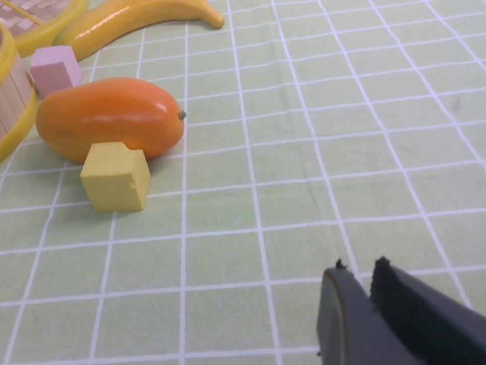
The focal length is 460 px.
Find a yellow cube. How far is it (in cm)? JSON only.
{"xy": [115, 176], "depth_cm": 30.7}
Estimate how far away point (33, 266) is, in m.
0.306
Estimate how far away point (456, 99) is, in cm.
35.1
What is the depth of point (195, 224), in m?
0.308
